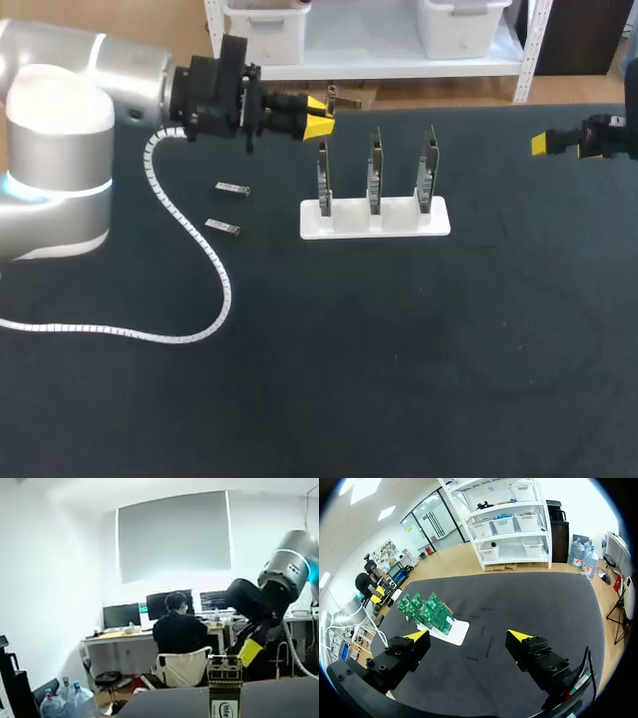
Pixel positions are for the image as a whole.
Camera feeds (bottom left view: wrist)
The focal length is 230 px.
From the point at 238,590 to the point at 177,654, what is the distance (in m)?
1.451

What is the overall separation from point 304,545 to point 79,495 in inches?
128.83

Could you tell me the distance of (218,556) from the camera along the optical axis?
117.59 inches

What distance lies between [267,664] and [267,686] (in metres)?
1.824

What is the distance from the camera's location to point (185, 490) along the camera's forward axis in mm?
3167

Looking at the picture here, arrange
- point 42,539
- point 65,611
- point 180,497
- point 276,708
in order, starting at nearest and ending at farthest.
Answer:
point 276,708 < point 42,539 < point 65,611 < point 180,497

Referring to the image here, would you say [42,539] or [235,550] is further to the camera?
[235,550]

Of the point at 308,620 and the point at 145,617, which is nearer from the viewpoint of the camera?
the point at 308,620

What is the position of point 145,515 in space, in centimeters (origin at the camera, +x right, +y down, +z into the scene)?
(-26.0, -123.9, 332.2)

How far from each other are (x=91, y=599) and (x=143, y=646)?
99.5cm

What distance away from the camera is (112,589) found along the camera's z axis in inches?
136.07

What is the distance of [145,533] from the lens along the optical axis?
10.867 feet

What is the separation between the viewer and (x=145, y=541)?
3.310 meters

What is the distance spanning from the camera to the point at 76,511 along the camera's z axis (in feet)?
9.729

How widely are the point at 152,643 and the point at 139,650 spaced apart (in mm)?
232

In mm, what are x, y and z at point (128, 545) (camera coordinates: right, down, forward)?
(-489, -782, 3393)

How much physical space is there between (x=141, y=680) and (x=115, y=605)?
1.346m

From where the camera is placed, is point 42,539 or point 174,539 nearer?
point 42,539

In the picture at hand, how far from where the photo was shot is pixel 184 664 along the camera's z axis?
1744 millimetres

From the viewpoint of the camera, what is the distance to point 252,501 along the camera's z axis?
287.9 centimetres

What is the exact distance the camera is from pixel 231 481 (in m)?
2.930

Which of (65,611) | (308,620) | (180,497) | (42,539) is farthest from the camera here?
(180,497)

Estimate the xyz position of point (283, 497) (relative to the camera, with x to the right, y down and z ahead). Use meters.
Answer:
(1.600, -1.540, 2.755)
